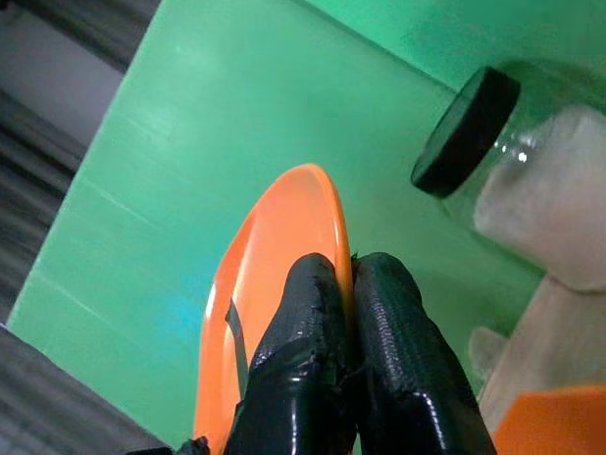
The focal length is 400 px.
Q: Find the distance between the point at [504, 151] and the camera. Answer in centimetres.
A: 25.2 cm.
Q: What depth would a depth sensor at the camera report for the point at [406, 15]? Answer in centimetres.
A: 30.0 cm.
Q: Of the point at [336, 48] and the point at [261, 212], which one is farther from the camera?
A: The point at [336, 48].
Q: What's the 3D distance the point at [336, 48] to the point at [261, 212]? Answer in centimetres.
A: 22.6 cm.
